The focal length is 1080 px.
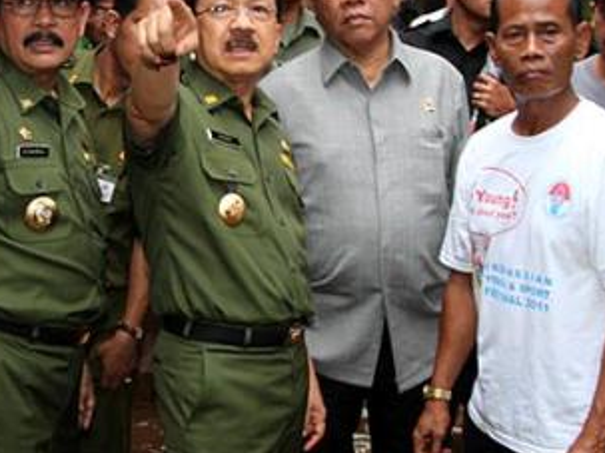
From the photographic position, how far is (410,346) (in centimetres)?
348

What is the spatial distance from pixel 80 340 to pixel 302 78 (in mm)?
1130

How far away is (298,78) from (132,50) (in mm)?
871

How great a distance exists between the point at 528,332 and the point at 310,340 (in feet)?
2.96

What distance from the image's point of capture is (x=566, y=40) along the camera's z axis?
2.76 m

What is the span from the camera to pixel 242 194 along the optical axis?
115 inches

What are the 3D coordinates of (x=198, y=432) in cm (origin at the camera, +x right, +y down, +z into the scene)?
(-28, 55, 285)

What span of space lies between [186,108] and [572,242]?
40.5 inches

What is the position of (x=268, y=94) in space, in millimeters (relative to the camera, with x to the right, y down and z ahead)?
(-110, -420, 3459)

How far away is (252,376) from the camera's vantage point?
9.51ft

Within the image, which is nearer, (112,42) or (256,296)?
(256,296)

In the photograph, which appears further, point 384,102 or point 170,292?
point 384,102

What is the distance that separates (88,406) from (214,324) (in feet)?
2.09

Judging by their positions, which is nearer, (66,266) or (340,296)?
(66,266)

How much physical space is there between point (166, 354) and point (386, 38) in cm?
127

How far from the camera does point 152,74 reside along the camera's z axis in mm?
2538

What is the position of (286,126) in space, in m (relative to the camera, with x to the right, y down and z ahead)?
(-0.05, -0.32, 3.43)

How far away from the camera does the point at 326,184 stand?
3.37 metres

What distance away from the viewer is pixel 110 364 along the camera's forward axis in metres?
3.51

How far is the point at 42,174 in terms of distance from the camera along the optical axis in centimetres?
279

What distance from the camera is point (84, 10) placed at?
2.93 meters
